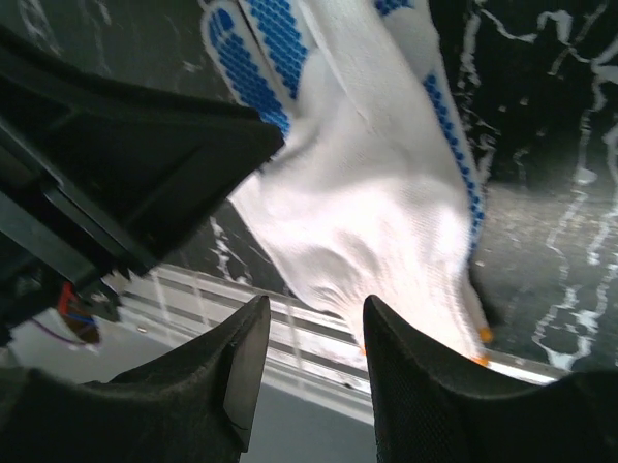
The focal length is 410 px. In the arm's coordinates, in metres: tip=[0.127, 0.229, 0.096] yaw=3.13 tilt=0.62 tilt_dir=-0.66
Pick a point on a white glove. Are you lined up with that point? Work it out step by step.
White glove: at (365, 207)
Where the gripper would land if it went straight down: (387, 232)
Gap right in the image ≈ -0.012 m
Gap up in the image ≈ 0.012 m
Image right, in the arm's axes = (cos(yaw), sin(yaw)) = (cos(3.13), sin(3.13)) = (-1.000, 0.012)
Image up, in the arm's axes = (-sin(yaw), cos(yaw)) = (-0.012, -1.000)
Move = gap right * image right + gap up * image up = -0.012 * (-1.000, 0.012) + 0.012 * (-0.012, -1.000) = (0.012, -0.012) m
New position = tip + move = (0.127, 0.229) + (0.012, -0.012) = (0.139, 0.217) m
Distance to move = sqrt(0.012^2 + (-0.012)^2) = 0.017 m
Lined up (within 0.02 m)? 0.017 < 0.02, so yes
